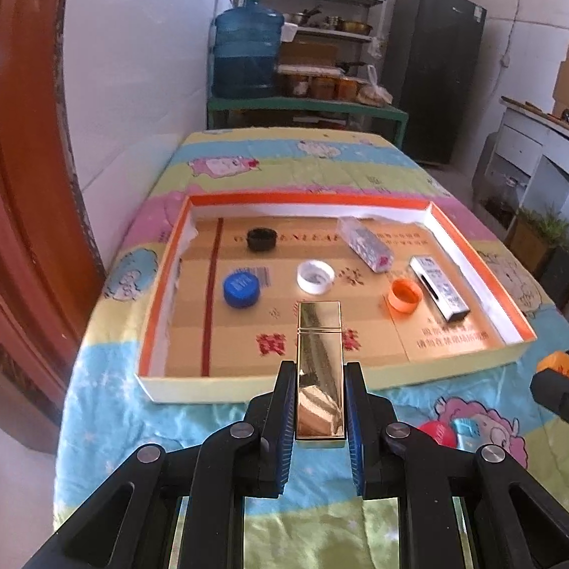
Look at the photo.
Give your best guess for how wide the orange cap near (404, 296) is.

0.030 meters

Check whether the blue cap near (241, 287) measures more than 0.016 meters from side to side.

Yep

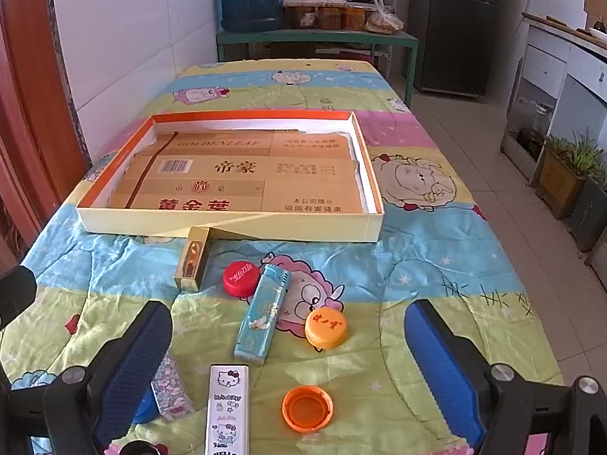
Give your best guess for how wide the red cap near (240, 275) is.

0.029 meters

